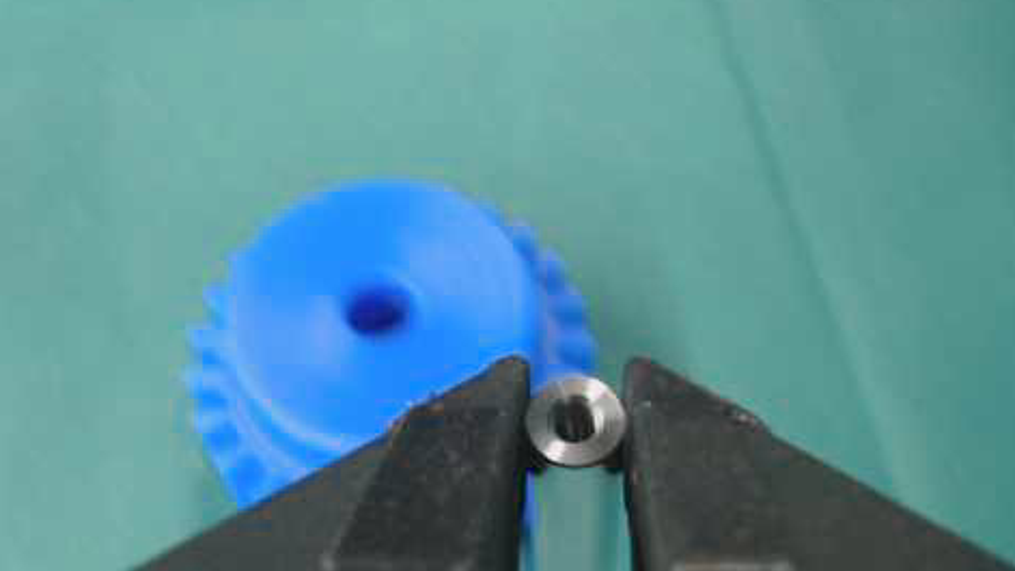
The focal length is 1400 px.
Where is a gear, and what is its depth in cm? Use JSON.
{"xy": [380, 352], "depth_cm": 25.8}
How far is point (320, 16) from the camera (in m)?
0.358
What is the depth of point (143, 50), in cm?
35.3
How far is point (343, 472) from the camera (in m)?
0.118
